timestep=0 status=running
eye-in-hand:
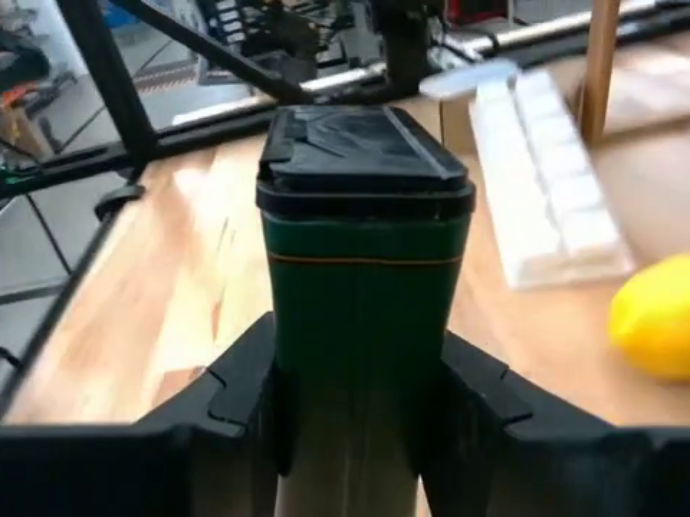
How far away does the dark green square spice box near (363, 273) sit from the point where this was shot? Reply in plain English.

It's roughly 6.7 cm from the lens.

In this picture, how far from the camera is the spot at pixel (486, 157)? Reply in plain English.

The camera is 34.8 cm from the spot at pixel (486, 157).

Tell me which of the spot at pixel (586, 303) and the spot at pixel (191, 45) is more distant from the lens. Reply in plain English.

That would be the spot at pixel (191, 45).

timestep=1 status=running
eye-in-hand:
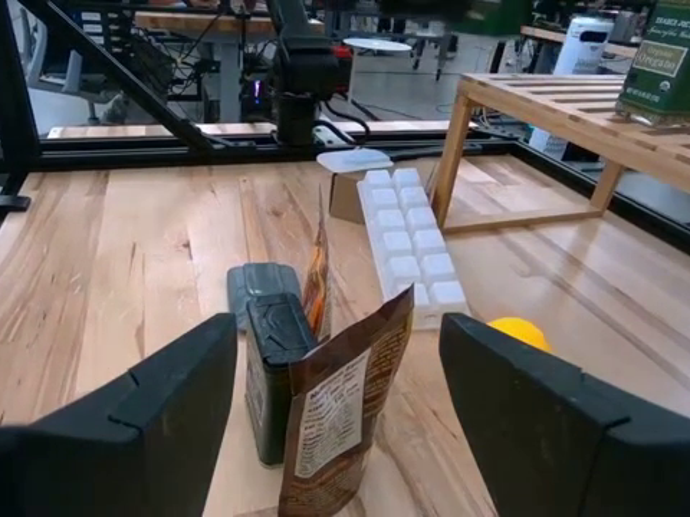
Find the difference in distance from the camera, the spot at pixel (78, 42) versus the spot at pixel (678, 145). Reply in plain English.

Roughly 19.2 cm.

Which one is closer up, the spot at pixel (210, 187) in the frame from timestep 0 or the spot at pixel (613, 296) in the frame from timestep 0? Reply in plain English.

That would be the spot at pixel (613, 296) in the frame from timestep 0.

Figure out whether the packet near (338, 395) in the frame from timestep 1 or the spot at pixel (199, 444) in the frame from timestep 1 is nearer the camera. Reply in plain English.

Going with the spot at pixel (199, 444) in the frame from timestep 1.

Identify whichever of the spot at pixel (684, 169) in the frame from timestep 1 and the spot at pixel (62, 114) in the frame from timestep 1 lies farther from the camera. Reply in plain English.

The spot at pixel (62, 114) in the frame from timestep 1 is further away.

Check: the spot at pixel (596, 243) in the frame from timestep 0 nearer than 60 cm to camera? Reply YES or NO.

YES

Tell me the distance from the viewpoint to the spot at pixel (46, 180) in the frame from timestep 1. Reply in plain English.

About 53.5 cm.

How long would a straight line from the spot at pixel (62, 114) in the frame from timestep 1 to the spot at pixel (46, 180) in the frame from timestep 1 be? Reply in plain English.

I'd say 226.6 cm.

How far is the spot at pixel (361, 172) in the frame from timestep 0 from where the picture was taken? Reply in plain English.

Roughly 6.3 cm from the viewpoint.

